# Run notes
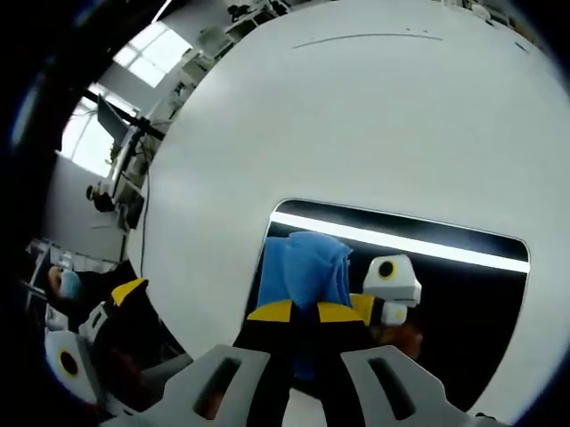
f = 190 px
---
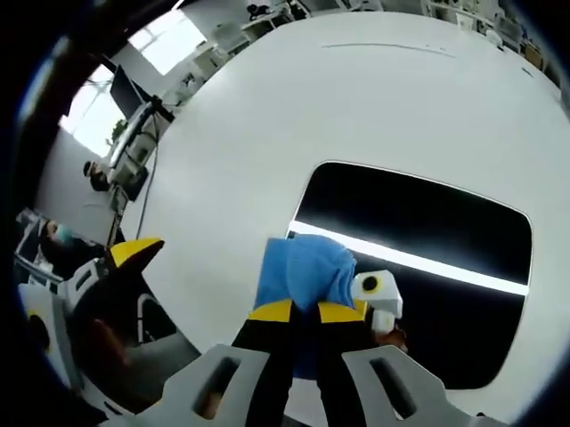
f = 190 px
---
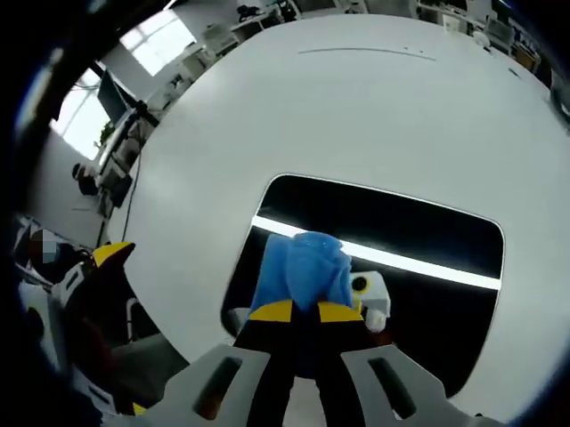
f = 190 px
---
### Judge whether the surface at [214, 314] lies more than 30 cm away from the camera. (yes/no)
no

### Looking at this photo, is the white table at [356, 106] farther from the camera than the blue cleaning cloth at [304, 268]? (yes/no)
yes

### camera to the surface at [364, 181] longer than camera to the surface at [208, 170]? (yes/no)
no

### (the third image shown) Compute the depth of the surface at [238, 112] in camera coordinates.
26.1 cm

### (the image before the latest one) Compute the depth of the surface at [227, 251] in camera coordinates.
18.0 cm

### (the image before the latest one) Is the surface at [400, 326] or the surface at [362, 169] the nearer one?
the surface at [400, 326]

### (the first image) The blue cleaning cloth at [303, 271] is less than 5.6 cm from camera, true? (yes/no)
no

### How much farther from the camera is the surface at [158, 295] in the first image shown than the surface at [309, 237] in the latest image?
12.9 cm

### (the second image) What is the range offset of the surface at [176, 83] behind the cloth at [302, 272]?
271.2 cm

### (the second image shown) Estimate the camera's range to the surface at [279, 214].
17.2 cm

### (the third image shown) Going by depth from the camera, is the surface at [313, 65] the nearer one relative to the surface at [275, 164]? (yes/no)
no

